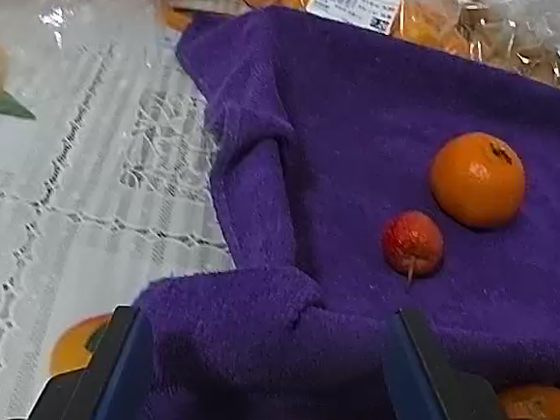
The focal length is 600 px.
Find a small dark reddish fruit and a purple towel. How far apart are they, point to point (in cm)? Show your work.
Small dark reddish fruit: at (414, 243), depth ≈ 21.1 cm
Purple towel: at (328, 121), depth ≈ 29.2 cm
Gap in the image plane ≈ 5.6 cm
Depth gap = 29.2 − 21.1 = 8.1 cm
Distance = √(gap in the image plane² + depth gap²) = √(5.6² + 8.1²) = 9.8 cm
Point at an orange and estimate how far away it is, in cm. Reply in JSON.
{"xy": [479, 173], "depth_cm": 23.9}
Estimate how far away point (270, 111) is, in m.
0.227
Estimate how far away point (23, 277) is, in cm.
17.5
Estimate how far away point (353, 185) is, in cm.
25.8
